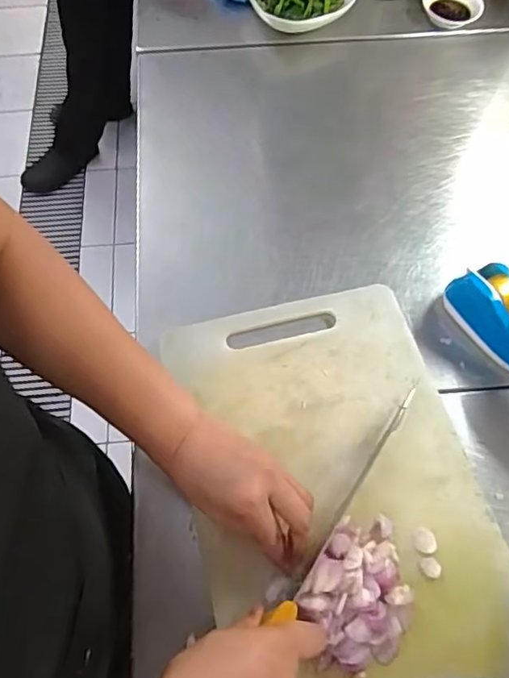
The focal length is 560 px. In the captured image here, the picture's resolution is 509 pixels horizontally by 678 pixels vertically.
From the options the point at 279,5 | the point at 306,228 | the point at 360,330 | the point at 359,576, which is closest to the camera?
the point at 359,576

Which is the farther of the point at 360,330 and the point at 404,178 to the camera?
the point at 404,178

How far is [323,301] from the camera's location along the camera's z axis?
1.999ft

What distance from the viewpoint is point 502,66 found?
78.1cm

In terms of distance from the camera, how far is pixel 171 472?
46.6cm

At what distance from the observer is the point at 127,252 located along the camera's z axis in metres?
1.649

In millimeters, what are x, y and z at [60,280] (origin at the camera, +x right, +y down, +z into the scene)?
(-145, -45, 408)

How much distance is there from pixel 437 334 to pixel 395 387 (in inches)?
3.34

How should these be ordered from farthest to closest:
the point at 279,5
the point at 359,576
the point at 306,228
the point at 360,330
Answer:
1. the point at 279,5
2. the point at 306,228
3. the point at 360,330
4. the point at 359,576

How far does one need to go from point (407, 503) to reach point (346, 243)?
291mm

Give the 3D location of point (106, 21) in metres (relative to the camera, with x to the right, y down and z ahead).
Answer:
(-0.428, -0.921, 1.507)

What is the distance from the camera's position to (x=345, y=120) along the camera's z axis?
2.450ft

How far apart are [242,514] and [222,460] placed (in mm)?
43

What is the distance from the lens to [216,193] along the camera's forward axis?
0.695 meters

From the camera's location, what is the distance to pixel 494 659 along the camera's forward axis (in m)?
0.481

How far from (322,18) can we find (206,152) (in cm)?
27.4

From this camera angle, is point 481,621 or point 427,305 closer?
point 481,621

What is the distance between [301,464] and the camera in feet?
1.778

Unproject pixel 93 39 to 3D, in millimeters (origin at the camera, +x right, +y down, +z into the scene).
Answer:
(-480, -900, 1567)

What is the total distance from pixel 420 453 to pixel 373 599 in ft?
0.449

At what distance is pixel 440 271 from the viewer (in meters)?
0.644

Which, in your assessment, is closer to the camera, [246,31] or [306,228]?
[306,228]

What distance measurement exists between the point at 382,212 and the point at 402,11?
399 mm
